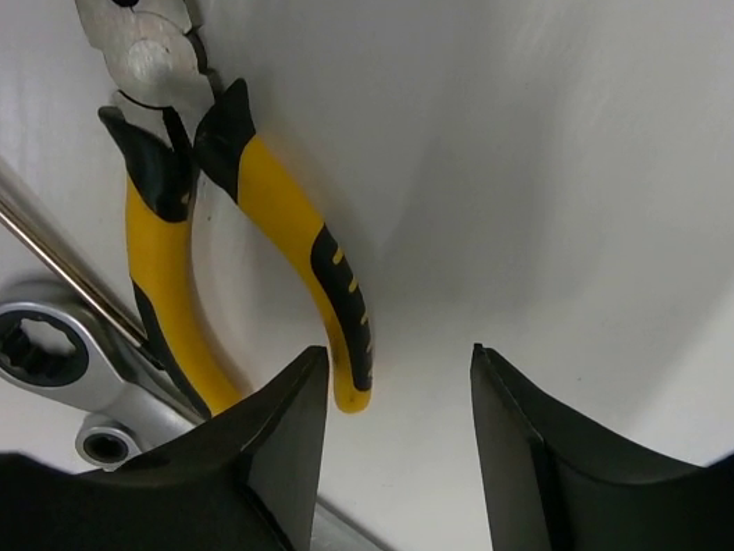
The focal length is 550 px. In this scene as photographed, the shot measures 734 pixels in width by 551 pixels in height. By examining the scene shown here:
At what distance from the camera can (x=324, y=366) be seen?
0.14 metres

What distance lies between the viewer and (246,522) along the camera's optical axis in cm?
7.4

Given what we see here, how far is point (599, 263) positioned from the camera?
15.1 centimetres

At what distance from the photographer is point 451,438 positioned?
0.18m

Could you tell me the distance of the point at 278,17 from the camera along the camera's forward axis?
0.395 feet

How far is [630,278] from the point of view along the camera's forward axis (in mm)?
154

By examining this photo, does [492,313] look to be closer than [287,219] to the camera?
No

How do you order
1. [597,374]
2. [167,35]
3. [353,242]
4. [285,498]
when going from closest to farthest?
1. [285,498]
2. [167,35]
3. [353,242]
4. [597,374]

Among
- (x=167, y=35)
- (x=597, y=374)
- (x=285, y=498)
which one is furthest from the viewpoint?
(x=597, y=374)

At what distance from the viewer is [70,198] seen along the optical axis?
141 mm

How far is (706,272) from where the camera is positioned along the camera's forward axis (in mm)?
153

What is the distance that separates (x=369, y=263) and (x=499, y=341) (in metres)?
0.05

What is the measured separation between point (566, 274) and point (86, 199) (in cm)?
12.9

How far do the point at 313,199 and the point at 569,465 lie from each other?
0.308 feet

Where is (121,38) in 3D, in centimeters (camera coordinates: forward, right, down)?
(11.6, -5.0, -4.9)

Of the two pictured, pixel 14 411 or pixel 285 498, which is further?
pixel 14 411

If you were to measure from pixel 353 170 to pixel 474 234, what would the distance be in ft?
0.12

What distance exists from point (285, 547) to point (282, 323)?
7.3cm

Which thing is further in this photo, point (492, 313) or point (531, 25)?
point (492, 313)

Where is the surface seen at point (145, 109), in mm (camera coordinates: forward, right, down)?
(122, -48, -36)

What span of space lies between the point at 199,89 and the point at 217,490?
0.287ft

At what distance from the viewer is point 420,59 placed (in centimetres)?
12.5

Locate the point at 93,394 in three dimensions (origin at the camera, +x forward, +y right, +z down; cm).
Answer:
(16.2, -7.8, 3.4)
